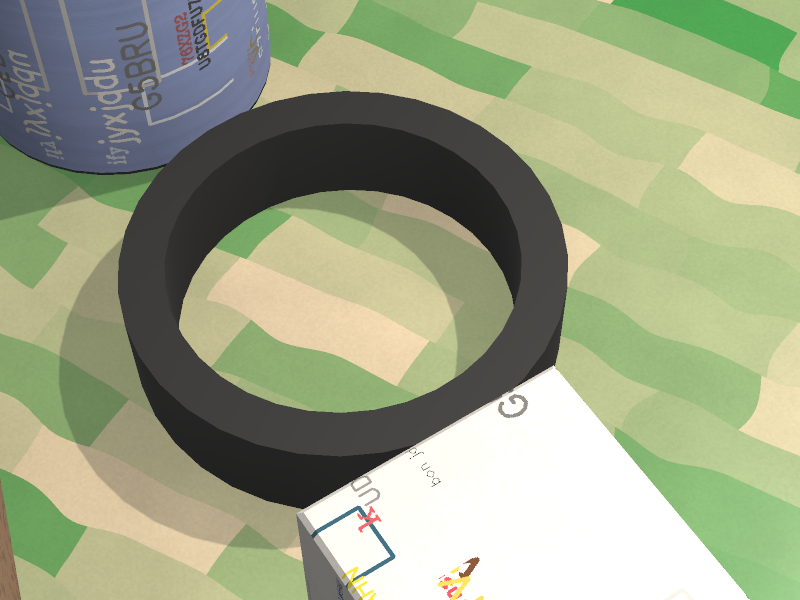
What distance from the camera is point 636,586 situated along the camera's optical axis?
0.206 meters

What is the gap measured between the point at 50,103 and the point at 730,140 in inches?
6.40

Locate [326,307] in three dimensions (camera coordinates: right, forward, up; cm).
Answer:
(-1.7, 35.1, -0.2)

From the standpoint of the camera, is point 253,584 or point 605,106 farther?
point 605,106

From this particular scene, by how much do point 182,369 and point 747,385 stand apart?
0.123m

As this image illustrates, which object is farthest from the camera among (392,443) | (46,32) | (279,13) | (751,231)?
(279,13)

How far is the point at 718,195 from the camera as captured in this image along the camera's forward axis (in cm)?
36.8

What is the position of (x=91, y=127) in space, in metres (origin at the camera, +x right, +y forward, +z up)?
(-0.071, 0.354, 0.040)

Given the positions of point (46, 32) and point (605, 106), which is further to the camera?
point (605, 106)

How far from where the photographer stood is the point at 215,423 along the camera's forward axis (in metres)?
0.306

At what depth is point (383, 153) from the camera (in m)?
0.358

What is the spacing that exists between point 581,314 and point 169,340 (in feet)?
0.308

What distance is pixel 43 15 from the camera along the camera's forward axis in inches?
12.82

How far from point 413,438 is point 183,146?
0.344ft

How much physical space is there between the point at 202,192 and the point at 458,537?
153 mm

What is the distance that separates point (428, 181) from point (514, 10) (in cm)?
6.9

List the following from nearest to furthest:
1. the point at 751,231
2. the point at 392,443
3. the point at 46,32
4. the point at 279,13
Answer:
the point at 392,443, the point at 46,32, the point at 751,231, the point at 279,13

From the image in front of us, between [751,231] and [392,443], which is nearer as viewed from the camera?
[392,443]

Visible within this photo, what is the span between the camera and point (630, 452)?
0.329m

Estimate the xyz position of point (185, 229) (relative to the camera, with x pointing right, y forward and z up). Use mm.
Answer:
(-48, 343, 16)

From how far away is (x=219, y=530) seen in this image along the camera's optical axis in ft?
1.048

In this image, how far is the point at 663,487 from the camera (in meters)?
0.324

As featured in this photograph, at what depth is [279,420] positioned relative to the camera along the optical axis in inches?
12.07
